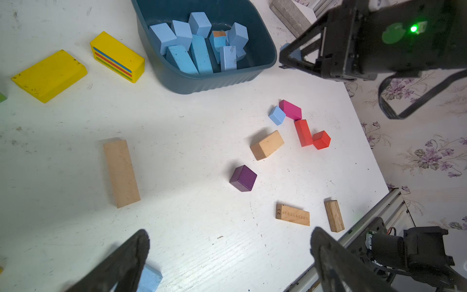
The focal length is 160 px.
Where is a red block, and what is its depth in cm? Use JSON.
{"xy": [302, 128], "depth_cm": 39.2}
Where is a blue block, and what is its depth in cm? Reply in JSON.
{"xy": [198, 48], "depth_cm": 30.3}
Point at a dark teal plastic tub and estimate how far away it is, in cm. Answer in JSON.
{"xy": [226, 12], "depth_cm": 33.9}
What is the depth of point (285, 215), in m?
0.299
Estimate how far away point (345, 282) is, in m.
0.070
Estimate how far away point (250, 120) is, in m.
0.338
